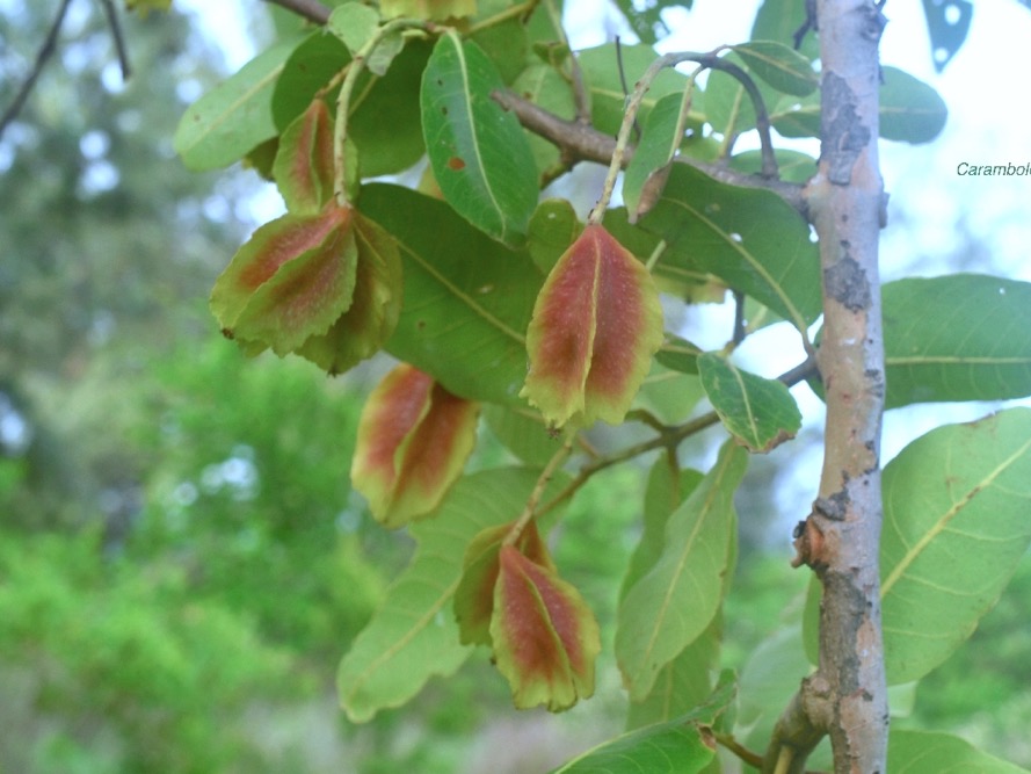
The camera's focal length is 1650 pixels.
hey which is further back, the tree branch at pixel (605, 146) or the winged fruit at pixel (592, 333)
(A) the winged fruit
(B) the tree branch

B

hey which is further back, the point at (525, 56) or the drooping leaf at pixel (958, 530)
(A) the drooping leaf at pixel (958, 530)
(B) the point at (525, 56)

B

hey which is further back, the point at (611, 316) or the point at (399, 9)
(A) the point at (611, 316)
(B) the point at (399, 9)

B

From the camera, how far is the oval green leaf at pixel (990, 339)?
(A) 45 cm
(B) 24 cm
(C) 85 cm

A

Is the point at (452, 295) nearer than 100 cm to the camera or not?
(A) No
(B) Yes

B

